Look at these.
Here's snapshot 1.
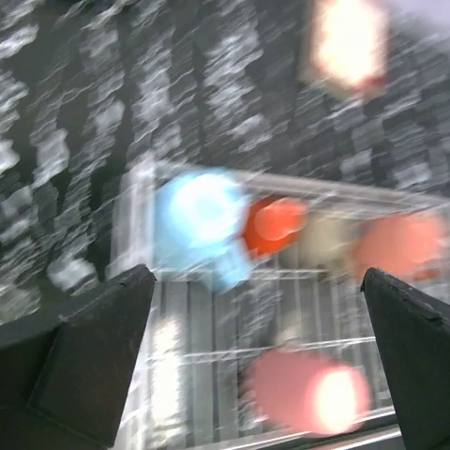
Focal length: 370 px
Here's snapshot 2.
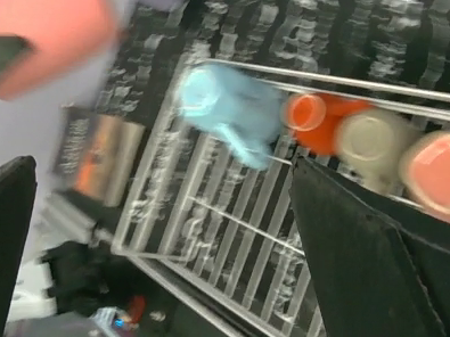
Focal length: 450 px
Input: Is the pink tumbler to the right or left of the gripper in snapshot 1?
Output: right
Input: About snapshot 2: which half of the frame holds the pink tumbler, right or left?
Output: left
